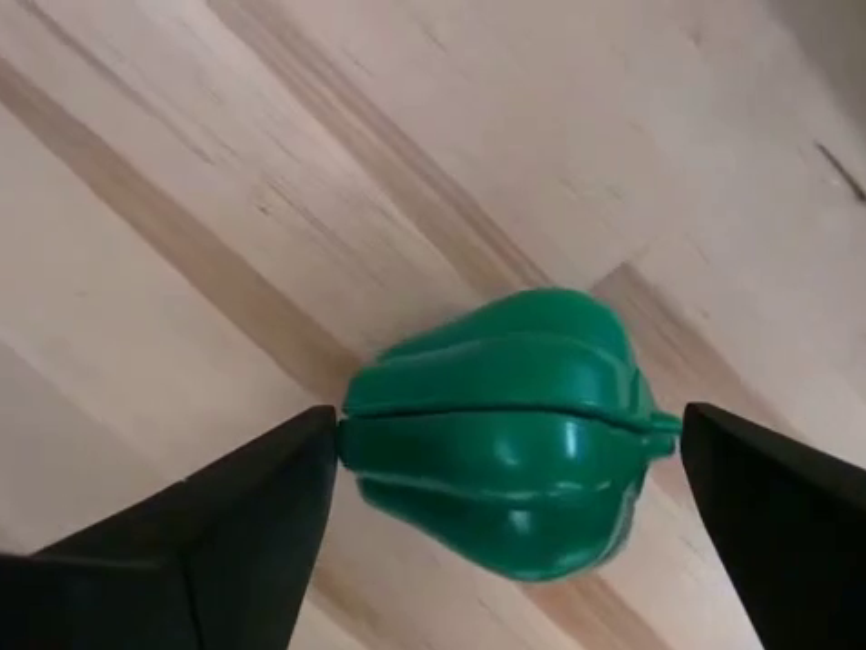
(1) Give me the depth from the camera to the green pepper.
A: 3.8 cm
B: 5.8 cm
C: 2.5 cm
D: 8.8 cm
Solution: D
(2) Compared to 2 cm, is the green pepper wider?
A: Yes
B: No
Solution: A
